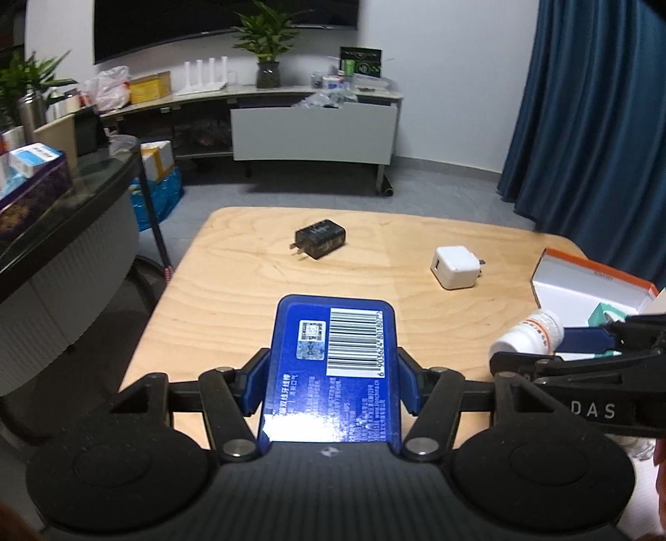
> distance the black charger at (319,238) and the wooden table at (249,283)
(Unit: mm) Tell me briefly.
Close to 86 mm.
> Tell me how wide the black charger at (319,238) is. (Unit: mm) Tell me briefly.
Roughly 38 mm.
> From the camera's point of view, is the bottle or the wooden table farther away? Answer in a sentence.
The wooden table is farther.
> Range to the blue box, in mm? Tell me briefly.
125 mm or so.
> Work out how far the black charger at (319,238) is from the camera's viewpoint. (Unit: mm) Tell me briefly.
318 mm from the camera.
> Longest side of the black charger at (319,238) — how long, in mm? Tell me briefly.
Around 53 mm long.
> Depth reading at the white charger at (456,267), in mm? Tell me briefly.
Roughly 286 mm.
